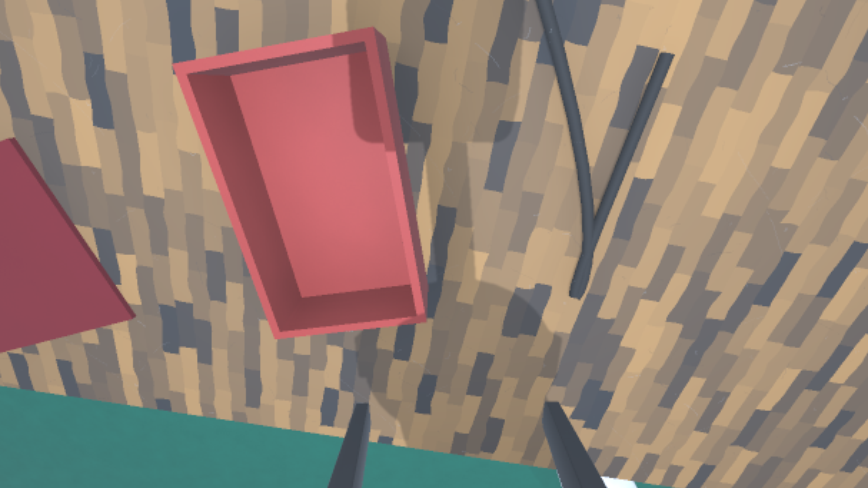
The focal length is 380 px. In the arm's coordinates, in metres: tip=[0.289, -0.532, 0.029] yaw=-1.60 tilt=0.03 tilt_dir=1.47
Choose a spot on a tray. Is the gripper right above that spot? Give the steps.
Tray: pixel (313, 179)
Going straight down, the gripper lands at: (450, 310)
Error right in the picture ≈ -0.063 m
Error up in the picture ≈ 0.071 m
Picture right, in the arm's axes = (cos(yaw), sin(yaw)) = (cos(-1.60), sin(-1.60)) = (-0.029, -1.000)
Picture up, in the arm's axes = (-sin(yaw), cos(yaw)) = (1.000, -0.029)
Move = error right × picture right + error up × picture up = -0.063 × (-0.029, -1.000) + 0.071 × (1.000, -0.029) = (0.073, 0.061) m
Goal = tip + move = (0.289, -0.532) + (0.073, 0.061) = (0.362, -0.471) m
Distance to move = √(0.073² + 0.061²) = 0.095 m
Lined up (within 0.02 m)? 0.095 ≥ 0.02, so no
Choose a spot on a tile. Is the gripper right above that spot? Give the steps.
Tile: pixel (27, 258)
Going straight down, the gripper lands at: (450, 310)
Error right in the picture ≈ -0.216 m
Error up in the picture ≈ 0.032 m
Picture right, in the arm's axes = (cos(yaw), sin(yaw)) = (cos(-1.60), sin(-1.60)) = (-0.029, -1.000)
Picture up, in the arm's axes = (-sin(yaw), cos(yaw)) = (1.000, -0.029)
Move = error right × picture right + error up × picture up = -0.216 × (-0.029, -1.000) + 0.032 × (1.000, -0.029) = (0.038, 0.215) m
Goal = tip + move = (0.289, -0.532) + (0.038, 0.215) = (0.327, -0.317) m
Distance to move = √(0.038² + 0.215²) = 0.218 m
Lined up (within 0.02 m)? 0.218 ≥ 0.02, so no
